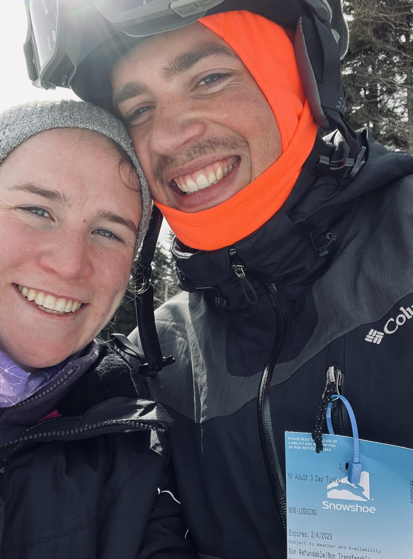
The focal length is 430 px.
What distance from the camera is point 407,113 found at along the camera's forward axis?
10.9 meters

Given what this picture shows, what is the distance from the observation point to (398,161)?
168cm

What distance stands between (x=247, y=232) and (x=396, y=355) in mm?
718

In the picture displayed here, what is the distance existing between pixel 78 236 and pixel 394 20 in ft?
36.4

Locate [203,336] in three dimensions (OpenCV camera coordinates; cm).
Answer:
(-1, 27, 199)

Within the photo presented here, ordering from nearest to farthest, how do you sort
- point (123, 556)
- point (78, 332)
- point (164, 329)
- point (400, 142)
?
point (123, 556), point (78, 332), point (164, 329), point (400, 142)

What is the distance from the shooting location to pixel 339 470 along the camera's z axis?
127 centimetres

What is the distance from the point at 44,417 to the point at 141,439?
37 cm

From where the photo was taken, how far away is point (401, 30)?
10.6 metres

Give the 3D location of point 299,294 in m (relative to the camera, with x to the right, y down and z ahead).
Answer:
(0.38, 0.06, 1.74)

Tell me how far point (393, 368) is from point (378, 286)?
29 cm

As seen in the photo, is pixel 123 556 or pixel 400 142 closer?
pixel 123 556

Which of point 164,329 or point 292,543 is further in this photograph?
point 164,329

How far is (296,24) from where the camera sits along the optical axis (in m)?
1.82

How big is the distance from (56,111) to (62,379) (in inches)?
40.9

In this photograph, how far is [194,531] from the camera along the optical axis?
161 cm

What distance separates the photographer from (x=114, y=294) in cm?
176

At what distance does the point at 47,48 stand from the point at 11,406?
5.01ft

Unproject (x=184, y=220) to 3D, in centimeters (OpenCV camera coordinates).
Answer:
(-10, -25, 183)

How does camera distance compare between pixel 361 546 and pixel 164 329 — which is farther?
pixel 164 329

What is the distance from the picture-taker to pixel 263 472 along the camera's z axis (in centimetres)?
155

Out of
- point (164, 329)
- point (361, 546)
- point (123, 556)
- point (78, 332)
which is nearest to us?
point (361, 546)

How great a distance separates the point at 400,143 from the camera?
11.4 metres
